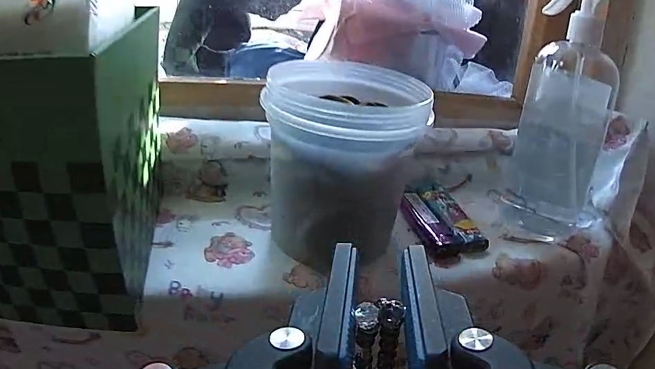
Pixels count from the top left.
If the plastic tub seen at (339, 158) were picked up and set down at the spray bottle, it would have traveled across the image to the right.
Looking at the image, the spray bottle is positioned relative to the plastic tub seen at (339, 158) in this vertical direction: up.
